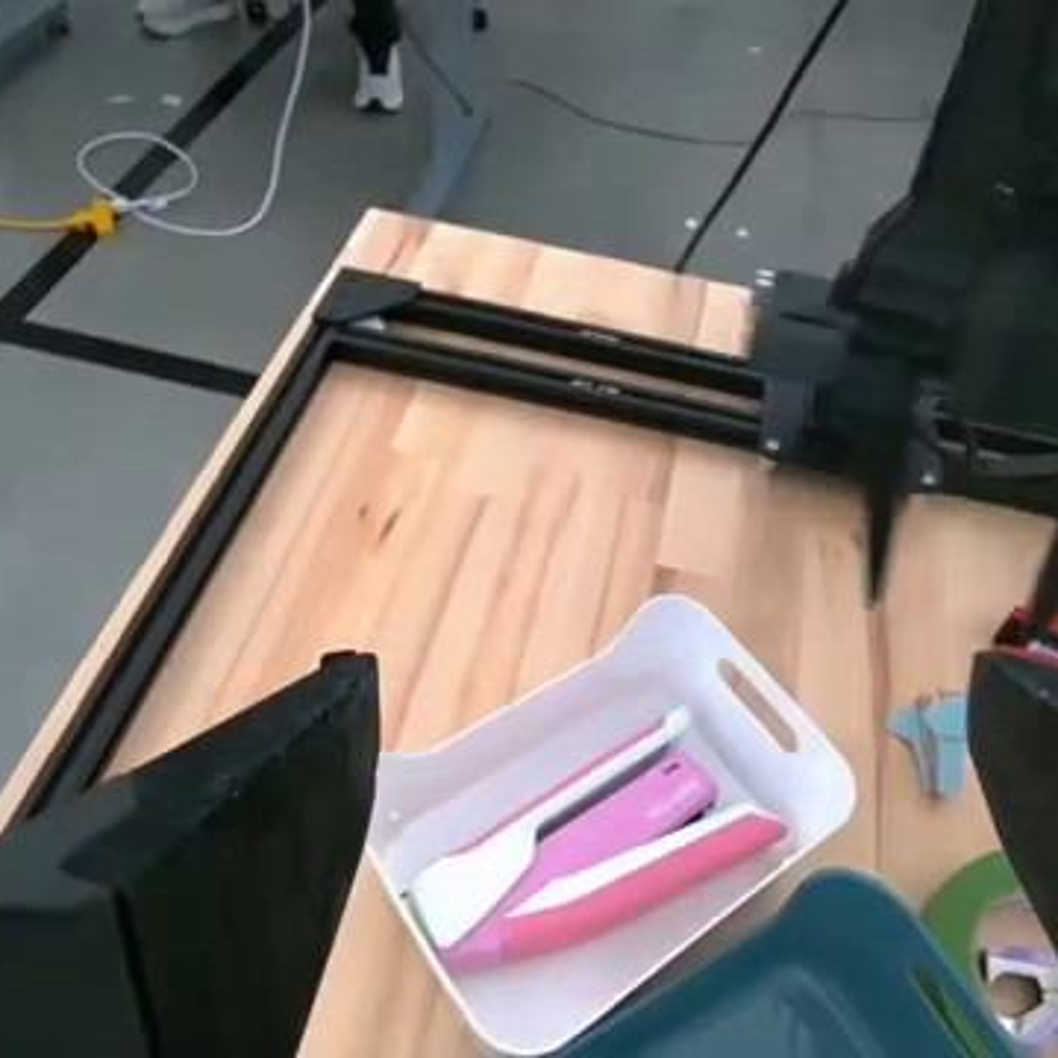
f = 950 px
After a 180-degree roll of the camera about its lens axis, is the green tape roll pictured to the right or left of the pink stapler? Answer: Left.
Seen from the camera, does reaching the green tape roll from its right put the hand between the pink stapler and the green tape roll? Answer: No.
